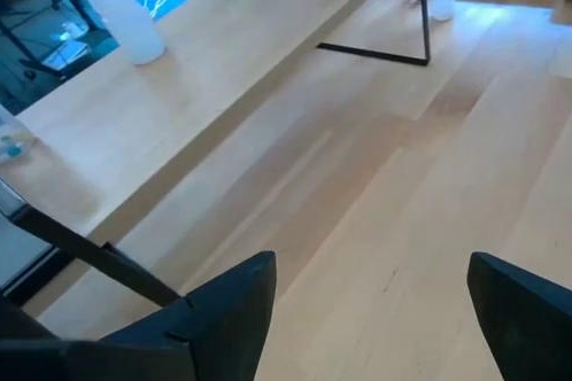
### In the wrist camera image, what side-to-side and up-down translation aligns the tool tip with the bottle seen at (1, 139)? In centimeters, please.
25.1 cm to the left and 1.3 cm up

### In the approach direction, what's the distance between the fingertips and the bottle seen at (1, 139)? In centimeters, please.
16.7 cm

